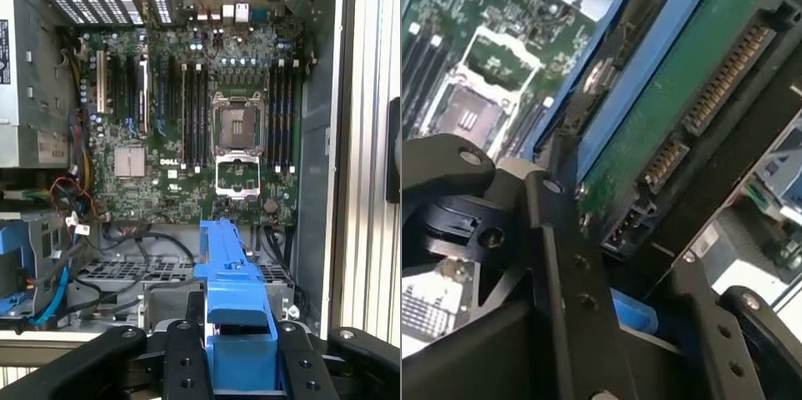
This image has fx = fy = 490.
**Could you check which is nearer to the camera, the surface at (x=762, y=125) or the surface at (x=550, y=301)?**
The surface at (x=550, y=301).

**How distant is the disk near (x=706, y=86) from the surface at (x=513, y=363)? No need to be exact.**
Approximately 7 cm.

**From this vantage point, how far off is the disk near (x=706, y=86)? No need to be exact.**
Approximately 10 cm.

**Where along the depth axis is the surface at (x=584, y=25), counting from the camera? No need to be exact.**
Approximately 46 cm.

